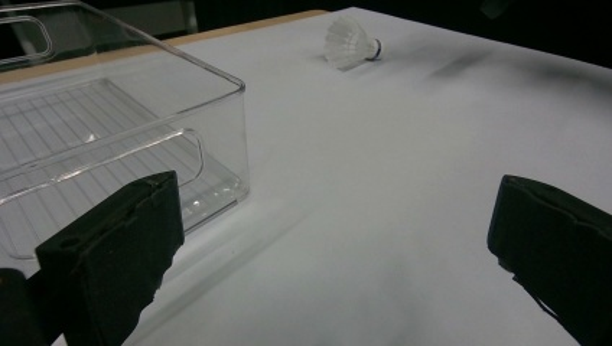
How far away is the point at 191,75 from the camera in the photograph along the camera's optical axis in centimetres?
20.2

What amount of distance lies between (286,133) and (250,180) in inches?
2.72

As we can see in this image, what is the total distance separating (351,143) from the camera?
0.271m

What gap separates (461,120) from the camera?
12.34 inches

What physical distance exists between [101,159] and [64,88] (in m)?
0.264

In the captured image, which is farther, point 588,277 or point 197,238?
point 197,238

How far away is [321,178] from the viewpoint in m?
0.233

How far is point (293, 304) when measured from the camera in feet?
0.513

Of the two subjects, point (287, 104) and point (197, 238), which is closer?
point (197, 238)

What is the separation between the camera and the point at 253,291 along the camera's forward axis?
161mm

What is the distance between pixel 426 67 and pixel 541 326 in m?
0.351

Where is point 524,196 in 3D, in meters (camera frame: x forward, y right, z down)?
(0.074, 0.052, 0.006)

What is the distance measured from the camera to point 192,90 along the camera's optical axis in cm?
20.7

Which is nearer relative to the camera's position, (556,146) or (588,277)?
(588,277)

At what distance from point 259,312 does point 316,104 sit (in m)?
0.221

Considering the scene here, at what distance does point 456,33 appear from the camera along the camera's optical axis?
0.562 meters

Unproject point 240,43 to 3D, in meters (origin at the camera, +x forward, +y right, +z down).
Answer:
(0.454, -0.096, -0.188)
